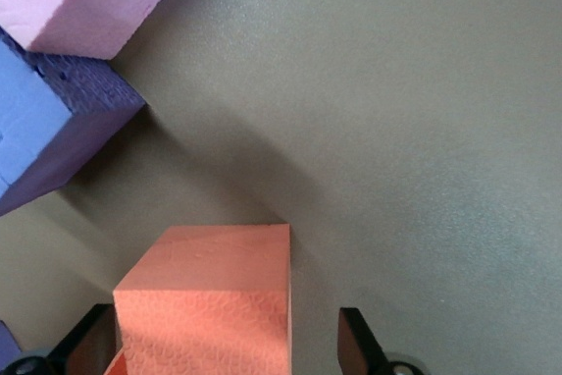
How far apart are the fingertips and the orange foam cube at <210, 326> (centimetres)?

3.8 centimetres

